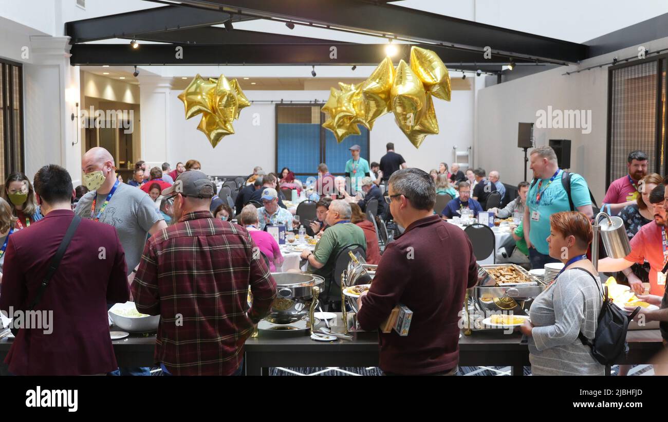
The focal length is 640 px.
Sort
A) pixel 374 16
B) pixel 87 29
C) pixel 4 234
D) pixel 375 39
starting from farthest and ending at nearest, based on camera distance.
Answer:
pixel 375 39 > pixel 87 29 > pixel 374 16 > pixel 4 234

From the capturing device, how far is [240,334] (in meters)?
2.84

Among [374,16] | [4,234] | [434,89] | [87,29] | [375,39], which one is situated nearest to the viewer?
[4,234]

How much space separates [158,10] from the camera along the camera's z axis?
9086 mm

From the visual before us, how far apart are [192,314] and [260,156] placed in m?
15.4

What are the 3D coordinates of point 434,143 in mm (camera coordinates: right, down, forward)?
(2784, -1870, 17781)

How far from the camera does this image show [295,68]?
55.4 feet

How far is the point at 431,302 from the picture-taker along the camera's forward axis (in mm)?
2604

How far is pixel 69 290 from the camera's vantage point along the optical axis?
2.73 meters

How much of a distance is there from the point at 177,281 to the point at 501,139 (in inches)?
559

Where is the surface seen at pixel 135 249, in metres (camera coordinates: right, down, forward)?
(-1.16, 0.22, 3.77)

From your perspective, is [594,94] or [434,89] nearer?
[434,89]

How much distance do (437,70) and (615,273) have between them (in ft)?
8.81

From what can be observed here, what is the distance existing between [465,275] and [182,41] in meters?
9.14

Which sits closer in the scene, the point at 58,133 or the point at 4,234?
the point at 4,234

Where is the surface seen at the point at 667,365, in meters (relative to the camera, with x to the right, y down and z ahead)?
(1.65, 0.76, 3.20)

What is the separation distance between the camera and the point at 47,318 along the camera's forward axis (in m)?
2.73

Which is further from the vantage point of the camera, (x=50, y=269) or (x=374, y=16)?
(x=374, y=16)

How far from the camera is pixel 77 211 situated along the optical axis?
3.90 meters

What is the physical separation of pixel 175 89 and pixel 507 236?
1353cm

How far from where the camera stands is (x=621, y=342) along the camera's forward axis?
2713 mm

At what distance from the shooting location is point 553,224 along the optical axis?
283cm

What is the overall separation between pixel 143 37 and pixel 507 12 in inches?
287
